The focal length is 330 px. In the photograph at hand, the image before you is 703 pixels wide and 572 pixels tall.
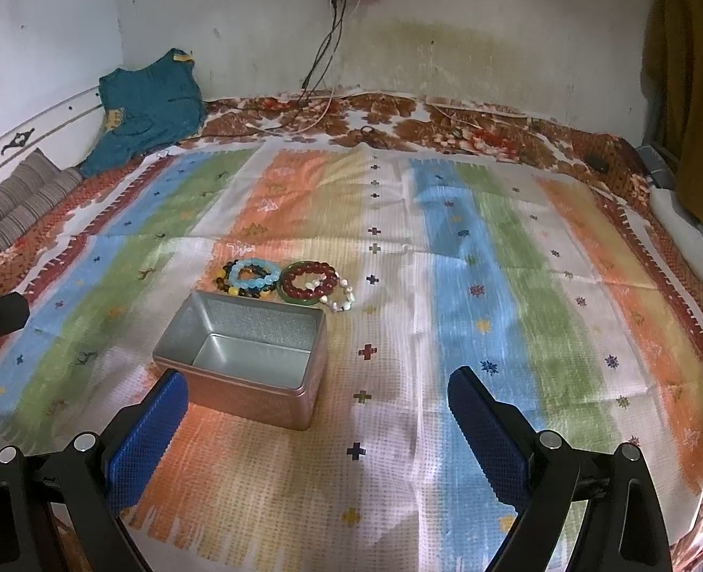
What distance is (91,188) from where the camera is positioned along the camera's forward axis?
63.7 cm

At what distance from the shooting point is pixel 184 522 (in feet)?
0.598

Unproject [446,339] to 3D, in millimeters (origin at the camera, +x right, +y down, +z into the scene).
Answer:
(109, 60, 359)

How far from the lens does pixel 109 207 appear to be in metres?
0.570

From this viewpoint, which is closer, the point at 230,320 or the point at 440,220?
the point at 230,320

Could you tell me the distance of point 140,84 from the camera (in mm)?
846

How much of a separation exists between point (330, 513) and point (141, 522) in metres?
0.155

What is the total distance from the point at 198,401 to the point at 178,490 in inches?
3.62

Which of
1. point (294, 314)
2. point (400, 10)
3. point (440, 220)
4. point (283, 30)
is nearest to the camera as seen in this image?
point (294, 314)

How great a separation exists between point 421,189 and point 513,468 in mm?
601

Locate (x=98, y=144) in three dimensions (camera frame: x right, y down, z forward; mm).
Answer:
(-789, -452, 732)

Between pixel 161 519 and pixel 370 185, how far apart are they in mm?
605

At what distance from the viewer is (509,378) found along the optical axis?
0.319m

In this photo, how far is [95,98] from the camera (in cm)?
79.4

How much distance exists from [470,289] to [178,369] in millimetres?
354

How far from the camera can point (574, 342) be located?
35.1 centimetres

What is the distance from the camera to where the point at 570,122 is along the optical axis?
88.1cm

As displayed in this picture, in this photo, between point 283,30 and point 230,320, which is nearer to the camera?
point 230,320

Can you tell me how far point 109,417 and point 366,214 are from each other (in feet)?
1.532

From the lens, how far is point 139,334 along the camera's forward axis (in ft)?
1.069

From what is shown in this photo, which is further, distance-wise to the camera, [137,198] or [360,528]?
[137,198]

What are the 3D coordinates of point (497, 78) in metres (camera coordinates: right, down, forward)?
(0.503, -0.686, 0.854)

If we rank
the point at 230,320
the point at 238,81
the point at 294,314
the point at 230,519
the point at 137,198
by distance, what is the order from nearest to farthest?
the point at 230,519, the point at 294,314, the point at 230,320, the point at 137,198, the point at 238,81
